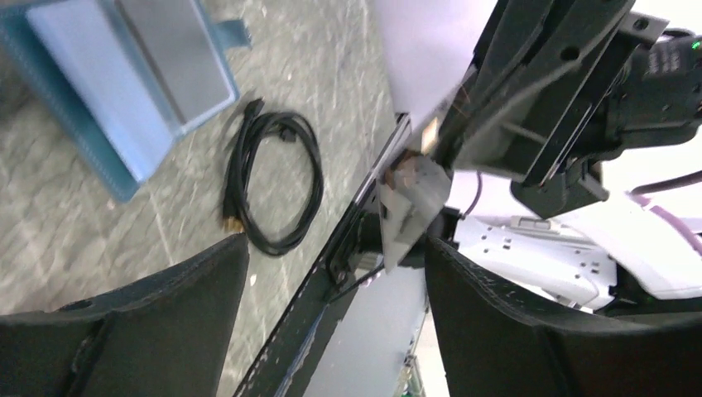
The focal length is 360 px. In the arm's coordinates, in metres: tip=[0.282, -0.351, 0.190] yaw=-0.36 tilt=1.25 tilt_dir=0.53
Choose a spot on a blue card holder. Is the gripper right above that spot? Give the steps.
Blue card holder: at (37, 68)
Spot straight below the gripper: (103, 218)
Gap right in the image ≈ -0.047 m
Gap up in the image ≈ 0.077 m
Image right, in the arm's axes = (cos(yaw), sin(yaw)) = (cos(-0.36), sin(-0.36)) = (0.936, -0.352)
Image up, in the arm's axes = (-sin(yaw), cos(yaw)) = (0.352, 0.936)
Move = gap right × image right + gap up × image up = -0.047 × (0.936, -0.352) + 0.077 × (0.352, 0.936) = (-0.017, 0.089) m
New position = tip + move = (0.282, -0.351) + (-0.017, 0.089) = (0.265, -0.262) m
Distance to move = √((-0.017)² + 0.089²) = 0.091 m
Lined up (within 0.02 m)? 0.091 ≥ 0.02, so no
